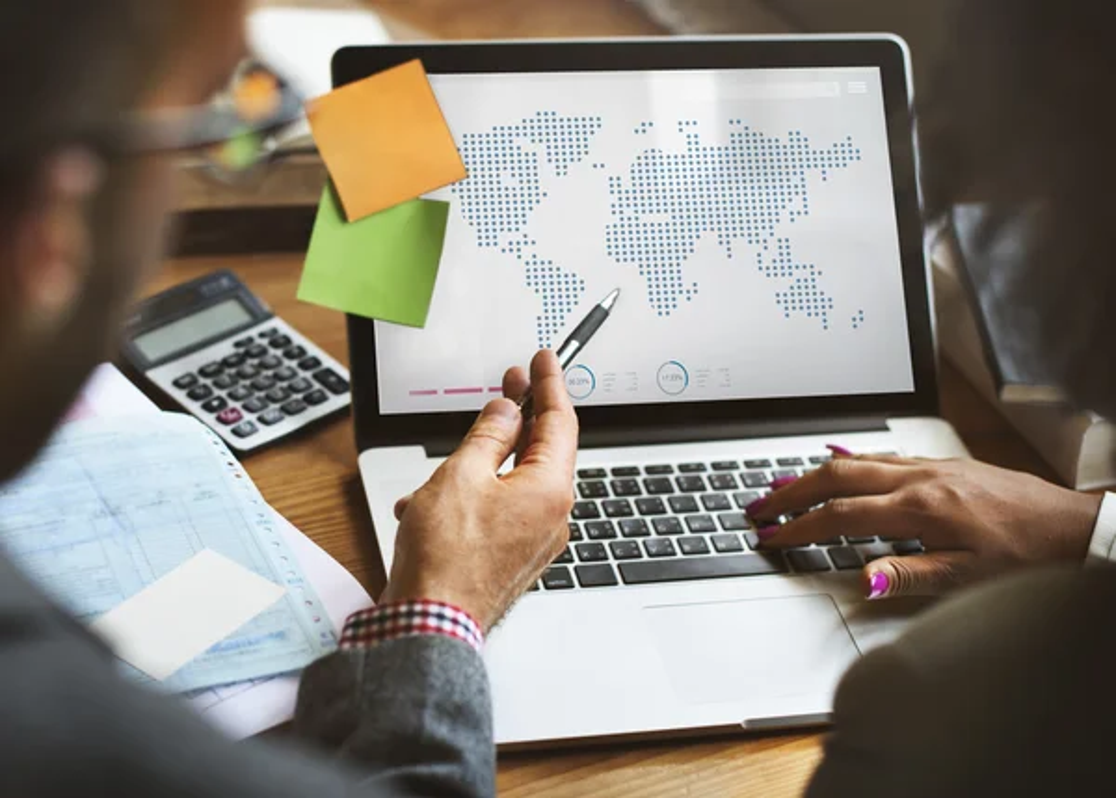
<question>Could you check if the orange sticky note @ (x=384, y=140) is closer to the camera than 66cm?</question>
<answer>No</answer>
